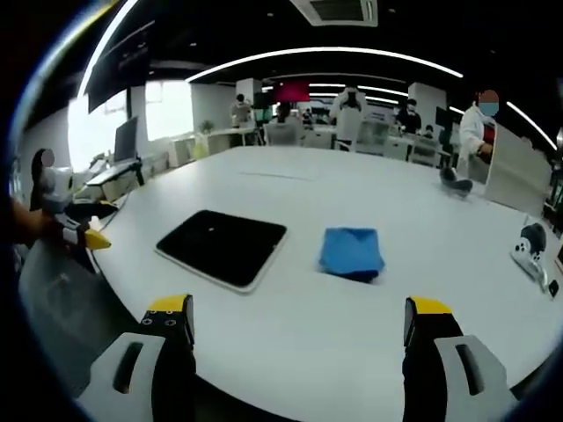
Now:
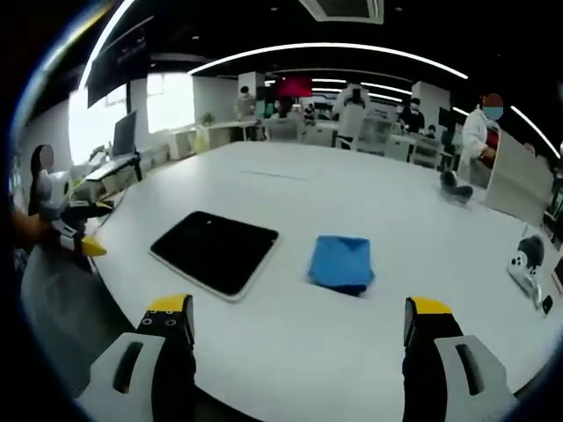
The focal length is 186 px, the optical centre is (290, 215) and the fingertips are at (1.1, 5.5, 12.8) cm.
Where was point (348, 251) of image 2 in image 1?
[356, 241]
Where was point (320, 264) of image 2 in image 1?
[330, 254]
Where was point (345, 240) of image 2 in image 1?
[353, 231]
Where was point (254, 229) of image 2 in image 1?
[262, 225]
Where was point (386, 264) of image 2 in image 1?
[394, 254]
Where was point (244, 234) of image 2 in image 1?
[251, 230]
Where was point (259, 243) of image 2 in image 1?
[268, 237]
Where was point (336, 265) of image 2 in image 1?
[346, 254]
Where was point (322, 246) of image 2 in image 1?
[331, 238]
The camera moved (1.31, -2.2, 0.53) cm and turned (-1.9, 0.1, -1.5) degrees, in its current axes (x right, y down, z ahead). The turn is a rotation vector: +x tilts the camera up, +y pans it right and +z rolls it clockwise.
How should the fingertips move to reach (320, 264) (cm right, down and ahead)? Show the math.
In image 1: (330, 254)
Lens distortion: small
Without the rotation = (330, 254) rotated by (1.9, -0.1, 1.5) degrees = (328, 249)
Shift in y = 249 - 264 = -15 px
Pixels from centre = 249 - 215 = 34 px
Depth = (focal length * move down - pixels from centre * move ahead) / shift = (186 * (-2.2) - 34 * 0.53) / (-15) = (-409.2 - 18.02) / (-15) = -427.22 / (-15) = 28.5 cm
Right of the camera ≈ 4.8 cm
Down from the camera ≈ 7.8 cm
Offset = (right, down, depth) - fingertips = (4.8, 7.8, 28.5) - (1.1, 5.5, 12.8) = (3.7, 2.3, 15.7) cm
Between the fingers? no
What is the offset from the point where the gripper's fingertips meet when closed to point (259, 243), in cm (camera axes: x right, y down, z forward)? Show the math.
In image 1: (268, 237)
Lens distortion: small
Without the rotation = (268, 237) rotated by (1.9, -0.1, 1.5) degrees = (267, 230)
Shift in y = 230 - 243 = -13 px
Pixels from centre = 230 - 215 = 15 px
Depth = (focal length * move down - pixels from centre * move ahead) / shift = (186 * (-2.2) - 15 * 0.53) / (-13) = (-409.2 - 7.95) / (-13) = -417.15 / (-13) = 32.1 cm
Right of the camera = (x - centre x) * depth / focal length = (259 - 290) * 32.1 / 186 = -5.4 cm
Down from the camera = (y - centre y) * depth / focal length = (243 - 215) * 32.1 / 186 = 4.8 cm
Offset = (right, down, depth) - fingertips = (-5.4, 4.8, 32.1) - (1.1, 5.5, 12.8) = (-6.5, -0.7, 19.3) cm
Between the fingers? no
